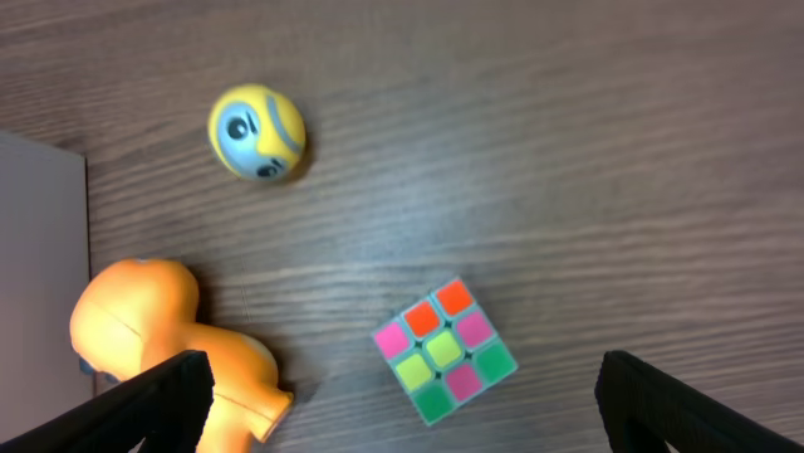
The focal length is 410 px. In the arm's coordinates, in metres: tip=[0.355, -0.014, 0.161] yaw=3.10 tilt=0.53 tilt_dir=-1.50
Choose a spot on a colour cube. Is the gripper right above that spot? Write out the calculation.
Colour cube: pixel (440, 344)
Where the gripper would land: (414, 314)
Gap right in the picture ~ 0.014 m
Gap up in the picture ~ -0.014 m
Picture right, in the arm's axes = (cos(yaw), sin(yaw)) = (cos(3.10), sin(3.10)) = (-0.999, 0.042)
Picture up, in the arm's axes = (-sin(yaw), cos(yaw)) = (-0.042, -0.999)
Move = gap right * picture right + gap up * picture up = 0.014 * (-0.999, 0.042) + (-0.014) * (-0.042, -0.999) = (-0.013, 0.015) m
Goal = tip + move = (0.355, -0.014) + (-0.013, 0.015) = (0.342, 0.001) m
Length of the move = sqrt((-0.013)**2 + 0.015**2) = 0.01985 m
Lined up (within 0.02 m)? 0.01985 < 0.02, so yes
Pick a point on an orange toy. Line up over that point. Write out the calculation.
Orange toy: pixel (135, 326)
Where the gripper would land: (414, 314)
Gap right in the picture ~ -0.151 m
Gap up in the picture ~ -0.008 m
Picture right, in the arm's axes = (cos(yaw), sin(yaw)) = (cos(3.10), sin(3.10)) = (-0.999, 0.042)
Picture up, in the arm's axes = (-sin(yaw), cos(yaw)) = (-0.042, -0.999)
Move = gap right * picture right + gap up * picture up = -0.151 * (-0.999, 0.042) + (-0.008) * (-0.042, -0.999) = (0.151, 0.002) m
Goal = tip + move = (0.355, -0.014) + (0.151, 0.002) = (0.506, -0.012) m
Length of the move = sqrt(0.151**2 + 0.002**2) = 0.151 m
Lined up before the move (within 0.02 m)? 0.151 >= 0.02, so no
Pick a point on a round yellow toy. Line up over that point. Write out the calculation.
Round yellow toy: pixel (255, 126)
Where the gripper would land: (414, 314)
Gap right in the picture ~ -0.090 m
Gap up in the picture ~ 0.103 m
Picture right, in the arm's axes = (cos(yaw), sin(yaw)) = (cos(3.10), sin(3.10)) = (-0.999, 0.042)
Picture up, in the arm's axes = (-sin(yaw), cos(yaw)) = (-0.042, -0.999)
Move = gap right * picture right + gap up * picture up = -0.090 * (-0.999, 0.042) + 0.103 * (-0.042, -0.999) = (0.086, -0.107) m
Goal = tip + move = (0.355, -0.014) + (0.086, -0.107) = (0.441, -0.121) m
Length of the move = sqrt(0.086**2 + (-0.107)**2) = 0.137 m
Lined up before the move (within 0.02 m)? 0.137 >= 0.02, so no
